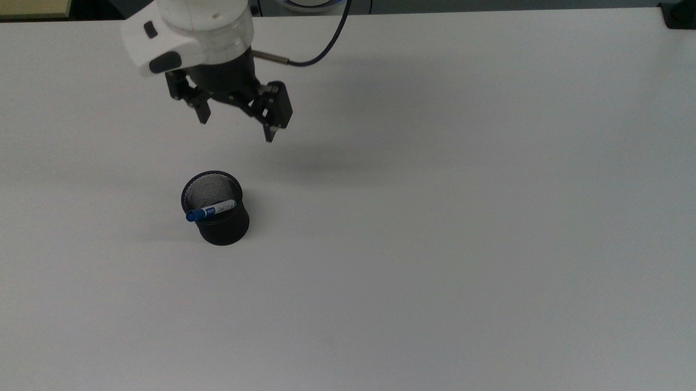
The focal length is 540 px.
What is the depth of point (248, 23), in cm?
54.2
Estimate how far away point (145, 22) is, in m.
0.530
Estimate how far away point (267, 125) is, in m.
0.674
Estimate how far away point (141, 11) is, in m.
0.536
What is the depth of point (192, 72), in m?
0.585
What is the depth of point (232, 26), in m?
0.520
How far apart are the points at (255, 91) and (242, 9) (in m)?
0.121
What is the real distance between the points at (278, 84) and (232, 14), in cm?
12.7
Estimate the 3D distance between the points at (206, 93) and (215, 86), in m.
0.053
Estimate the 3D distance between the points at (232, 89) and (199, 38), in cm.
9.0
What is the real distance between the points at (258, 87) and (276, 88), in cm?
2.2
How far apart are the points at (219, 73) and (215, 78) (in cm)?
0.9
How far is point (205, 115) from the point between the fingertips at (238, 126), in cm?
4.4
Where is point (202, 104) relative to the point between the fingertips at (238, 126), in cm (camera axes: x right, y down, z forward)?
-4.1, -2.4, -2.3
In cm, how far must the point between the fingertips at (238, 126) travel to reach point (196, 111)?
5.6
